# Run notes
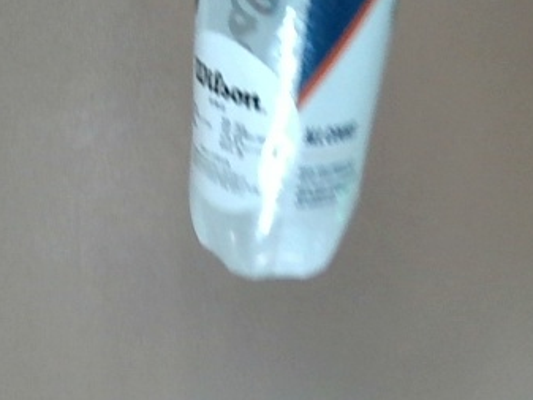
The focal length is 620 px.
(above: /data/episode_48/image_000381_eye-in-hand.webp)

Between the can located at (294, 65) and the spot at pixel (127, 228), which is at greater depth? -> The spot at pixel (127, 228), I'd say.
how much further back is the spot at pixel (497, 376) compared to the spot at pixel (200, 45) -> Depth difference is 19.6 cm.
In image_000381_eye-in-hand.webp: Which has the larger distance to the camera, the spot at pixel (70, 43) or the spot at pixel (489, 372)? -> That's the spot at pixel (489, 372).
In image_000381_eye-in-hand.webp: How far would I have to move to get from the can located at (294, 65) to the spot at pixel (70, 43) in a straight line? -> About 11.5 cm, straight-line.
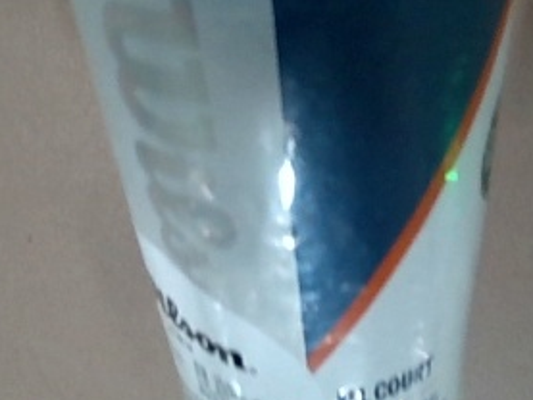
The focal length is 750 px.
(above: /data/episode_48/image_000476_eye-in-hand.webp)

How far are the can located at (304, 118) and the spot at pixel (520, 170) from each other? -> ~11.7 cm
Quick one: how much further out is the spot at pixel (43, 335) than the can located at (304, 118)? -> Looks like 14.6 cm.
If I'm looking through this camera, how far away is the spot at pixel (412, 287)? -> Somewhere near 13.0 cm.
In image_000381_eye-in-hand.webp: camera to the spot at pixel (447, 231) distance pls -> That's 34.9 cm.
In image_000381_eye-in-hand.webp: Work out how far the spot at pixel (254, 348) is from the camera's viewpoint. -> Roughly 38.1 cm.
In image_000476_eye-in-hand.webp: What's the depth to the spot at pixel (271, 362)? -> 14.1 cm, roughly.
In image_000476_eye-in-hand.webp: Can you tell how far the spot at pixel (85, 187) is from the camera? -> About 20.8 cm from the camera.
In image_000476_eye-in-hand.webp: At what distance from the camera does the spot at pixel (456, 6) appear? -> The camera is 9.9 cm from the spot at pixel (456, 6).
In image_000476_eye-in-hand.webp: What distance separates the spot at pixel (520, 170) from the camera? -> 20.2 cm or so.
